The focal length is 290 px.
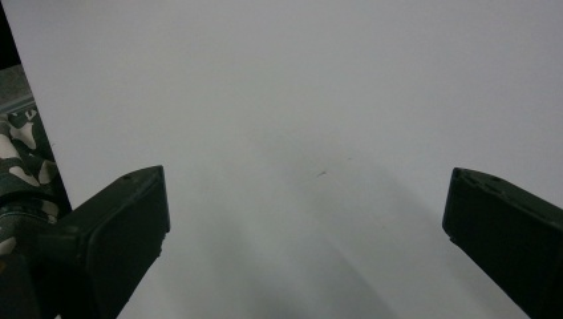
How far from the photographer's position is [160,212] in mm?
82

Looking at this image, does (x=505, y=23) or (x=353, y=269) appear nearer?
(x=353, y=269)

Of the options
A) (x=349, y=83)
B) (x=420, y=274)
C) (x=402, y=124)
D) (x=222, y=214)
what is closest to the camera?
(x=420, y=274)

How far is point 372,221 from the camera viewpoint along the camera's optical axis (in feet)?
0.469

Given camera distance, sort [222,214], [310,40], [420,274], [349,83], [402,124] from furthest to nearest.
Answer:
[310,40], [349,83], [402,124], [222,214], [420,274]

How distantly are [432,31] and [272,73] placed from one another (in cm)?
13.5

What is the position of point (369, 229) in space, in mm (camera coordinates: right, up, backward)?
(43, -34, -141)

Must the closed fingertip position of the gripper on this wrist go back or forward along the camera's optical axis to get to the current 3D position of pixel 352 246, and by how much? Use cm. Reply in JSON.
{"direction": "forward", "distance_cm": 2.4}

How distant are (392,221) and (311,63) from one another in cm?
12.8

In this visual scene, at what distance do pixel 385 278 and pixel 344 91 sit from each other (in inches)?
4.72

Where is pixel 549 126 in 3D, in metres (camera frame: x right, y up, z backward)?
(0.158, 0.019, -0.169)

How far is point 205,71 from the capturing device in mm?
213

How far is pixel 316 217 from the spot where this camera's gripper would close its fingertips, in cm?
4.1

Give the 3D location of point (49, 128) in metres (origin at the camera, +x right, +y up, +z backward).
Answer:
(-0.151, 0.020, -0.187)

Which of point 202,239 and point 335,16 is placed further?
point 335,16

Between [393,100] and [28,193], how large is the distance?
265mm

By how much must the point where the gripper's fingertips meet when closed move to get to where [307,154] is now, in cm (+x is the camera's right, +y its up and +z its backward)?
(0.6, 0.9, -5.5)

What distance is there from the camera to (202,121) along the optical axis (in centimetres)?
18.5

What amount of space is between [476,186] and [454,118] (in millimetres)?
115

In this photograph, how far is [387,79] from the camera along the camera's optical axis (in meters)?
0.200

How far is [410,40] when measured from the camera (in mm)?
223

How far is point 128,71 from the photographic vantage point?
8.54 inches

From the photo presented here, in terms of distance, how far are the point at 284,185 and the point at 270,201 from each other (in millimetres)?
12

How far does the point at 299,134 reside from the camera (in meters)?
0.175

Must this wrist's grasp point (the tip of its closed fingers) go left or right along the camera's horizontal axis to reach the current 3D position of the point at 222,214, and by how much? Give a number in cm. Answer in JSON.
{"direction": "left", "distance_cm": 3.9}

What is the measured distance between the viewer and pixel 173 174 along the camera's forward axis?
0.163m

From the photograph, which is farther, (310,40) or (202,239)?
(310,40)
